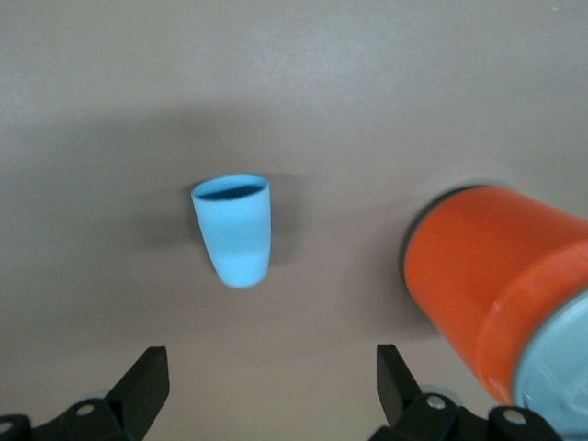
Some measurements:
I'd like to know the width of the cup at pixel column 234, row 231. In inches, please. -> 2.7 inches
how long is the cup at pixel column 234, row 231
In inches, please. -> 4.7 inches
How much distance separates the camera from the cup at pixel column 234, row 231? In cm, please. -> 33.8 centimetres
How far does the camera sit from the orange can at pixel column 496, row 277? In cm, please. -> 29.5 centimetres
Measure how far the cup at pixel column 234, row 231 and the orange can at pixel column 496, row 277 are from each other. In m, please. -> 0.233 metres
